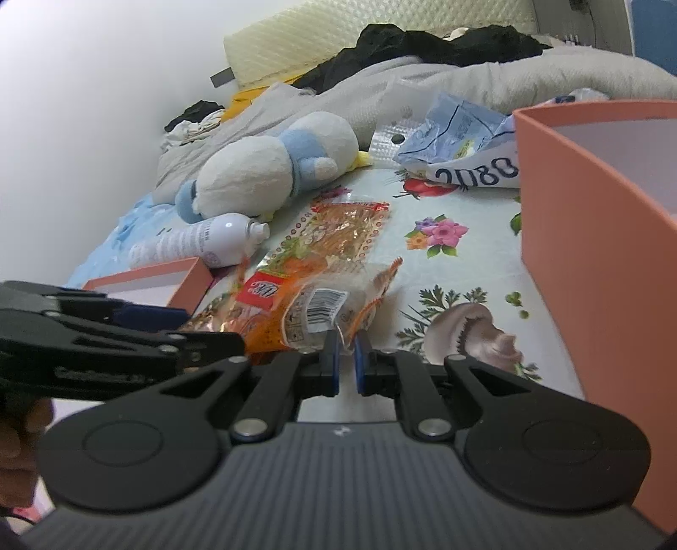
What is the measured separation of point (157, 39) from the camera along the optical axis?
4.700 feet

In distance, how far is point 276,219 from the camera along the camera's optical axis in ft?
1.306

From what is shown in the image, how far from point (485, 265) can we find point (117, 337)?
0.800ft

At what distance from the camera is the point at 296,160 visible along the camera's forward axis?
14.67 inches

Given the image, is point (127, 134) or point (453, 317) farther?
point (127, 134)

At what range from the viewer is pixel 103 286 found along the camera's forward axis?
416 millimetres

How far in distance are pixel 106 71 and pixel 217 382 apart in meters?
1.955

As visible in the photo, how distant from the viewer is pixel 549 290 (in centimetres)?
17.3

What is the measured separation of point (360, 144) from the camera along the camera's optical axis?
0.440 m

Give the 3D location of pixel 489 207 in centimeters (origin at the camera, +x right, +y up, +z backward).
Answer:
(14.3, 5.4, -28.1)

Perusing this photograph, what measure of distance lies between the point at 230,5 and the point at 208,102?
678 millimetres

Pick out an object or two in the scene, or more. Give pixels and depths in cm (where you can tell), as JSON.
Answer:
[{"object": "barcode", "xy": [317, 313]}, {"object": "tall pink box", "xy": [593, 262], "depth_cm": 11.0}]

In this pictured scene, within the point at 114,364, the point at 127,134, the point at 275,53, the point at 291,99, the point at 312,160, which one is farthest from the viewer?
the point at 275,53

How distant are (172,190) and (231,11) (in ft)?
5.177

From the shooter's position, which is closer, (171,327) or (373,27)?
(171,327)

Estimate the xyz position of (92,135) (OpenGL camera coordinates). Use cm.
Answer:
(-123.8, 62.8, -107.6)

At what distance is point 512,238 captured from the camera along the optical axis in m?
0.242

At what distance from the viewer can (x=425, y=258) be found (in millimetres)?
258
